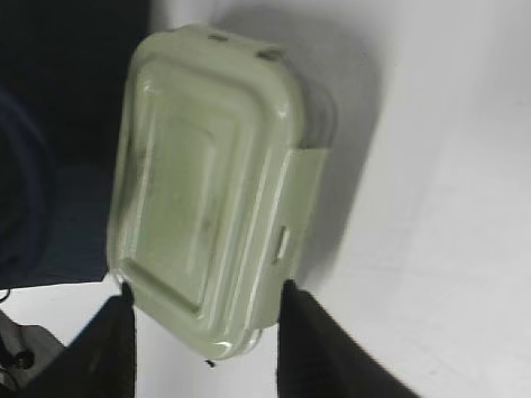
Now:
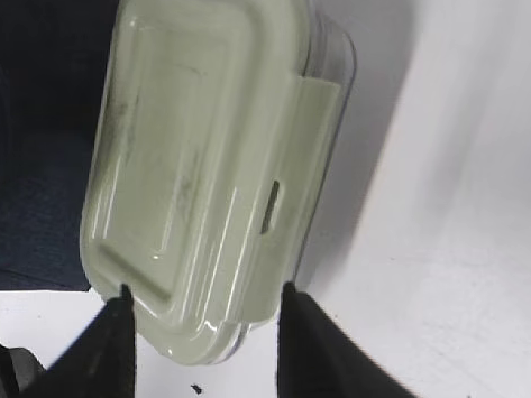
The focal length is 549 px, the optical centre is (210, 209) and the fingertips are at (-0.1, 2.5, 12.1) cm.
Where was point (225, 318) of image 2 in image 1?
[245, 327]
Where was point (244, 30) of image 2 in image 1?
[249, 108]
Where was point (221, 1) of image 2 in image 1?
[227, 83]
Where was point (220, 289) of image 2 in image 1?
[241, 307]
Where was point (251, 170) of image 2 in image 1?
[262, 218]
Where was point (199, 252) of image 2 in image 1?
[222, 278]
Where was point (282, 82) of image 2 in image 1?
[284, 154]
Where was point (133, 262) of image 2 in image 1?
[162, 280]
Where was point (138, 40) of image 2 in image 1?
[153, 101]
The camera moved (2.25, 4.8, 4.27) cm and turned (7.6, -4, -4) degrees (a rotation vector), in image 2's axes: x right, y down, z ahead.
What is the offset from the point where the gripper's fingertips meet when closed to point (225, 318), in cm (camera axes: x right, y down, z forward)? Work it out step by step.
In image 1: (245, 327)
Lens distortion: small
With the camera's turn undone = (245, 327) rotated by (-7.6, 4, 4) degrees = (275, 411)
Parallax in y = 411 - 318 = 93 px
Pixels from centre = 411 - 209 = 202 px
Depth = (focal length * move down - pixels from centre * move ahead) / parallax = (549 * 4.8 - 202 * 4.27) / 93 = (2635.2 - 862.54) / 93 = 1772.66 / 93 = 19.1 cm
Right of the camera = (x - centre x) * depth / focal length = (225 - 210) * 19.1 / 549 = 0.5 cm
Down from the camera = (y - centre y) * depth / focal length = (318 - 209) * 19.1 / 549 = 3.8 cm
From the fingertips = (right, down, depth) - fingertips = (0.5, 3.8, 19.1) - (-0.1, 2.5, 12.1) = (0.6, 1.3, 7.0) cm
Is that point where the fingertips would close? no
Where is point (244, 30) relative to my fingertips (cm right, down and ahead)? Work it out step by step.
In image 1: (249, 108)
Lens distortion: small
With the camera's turn undone = (249, 108) rotated by (-7.6, 4, 4) degrees = (291, 186)
Parallax in y = 186 - 30 = 156 px
Pixels from centre = 186 - 209 = -23 px
Depth = (focal length * move down - pixels from centre * move ahead) / parallax = (549 * 4.8 - (-23) * 4.27) / 156 = (2635.2 - (-98.21)) / 156 = 2733.41 / 156 = 17.5 cm
Right of the camera = (x - centre x) * depth / focal length = (244 - 210) * 17.5 / 549 = 1.1 cm
Down from the camera = (y - centre y) * depth / focal length = (30 - 209) * 17.5 / 549 = -5.7 cm
From the fingertips = (right, down, depth) - fingertips = (1.1, -5.7, 17.5) - (-0.1, 2.5, 12.1) = (1.2, -8.2, 5.4) cm
Is that point where the fingertips would close? no
